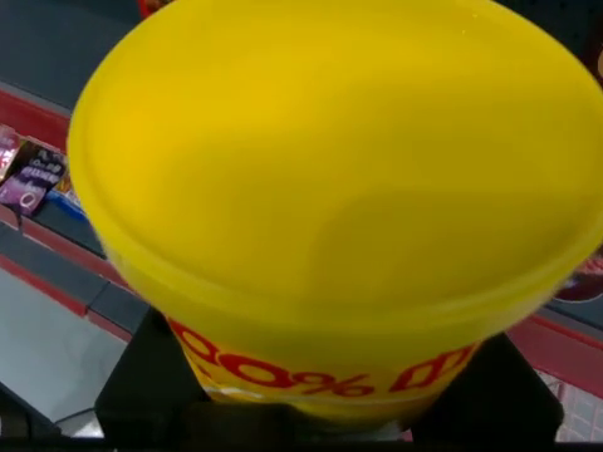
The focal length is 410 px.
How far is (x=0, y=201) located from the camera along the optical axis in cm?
79.7

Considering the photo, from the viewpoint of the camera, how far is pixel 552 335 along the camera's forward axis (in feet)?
0.878

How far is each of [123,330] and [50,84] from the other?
847 millimetres

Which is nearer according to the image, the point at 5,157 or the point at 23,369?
the point at 5,157

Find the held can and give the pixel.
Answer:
(347, 188)

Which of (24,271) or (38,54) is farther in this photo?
(24,271)

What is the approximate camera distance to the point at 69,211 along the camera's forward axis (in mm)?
779

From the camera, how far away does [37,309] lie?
1.158 meters

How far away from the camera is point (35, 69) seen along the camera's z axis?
390 millimetres

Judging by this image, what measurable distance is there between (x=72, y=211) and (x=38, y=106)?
1.529 ft

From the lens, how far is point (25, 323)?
1.140m

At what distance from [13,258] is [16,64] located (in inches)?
38.69

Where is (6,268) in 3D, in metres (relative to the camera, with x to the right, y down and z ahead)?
(-0.892, 0.127, 1.172)

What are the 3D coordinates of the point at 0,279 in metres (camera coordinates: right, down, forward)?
(-0.939, 0.167, 1.206)

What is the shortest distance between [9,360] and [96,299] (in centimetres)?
30.0

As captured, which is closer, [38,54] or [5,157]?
[38,54]

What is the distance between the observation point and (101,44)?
16.47 inches

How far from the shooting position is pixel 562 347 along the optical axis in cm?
26.9
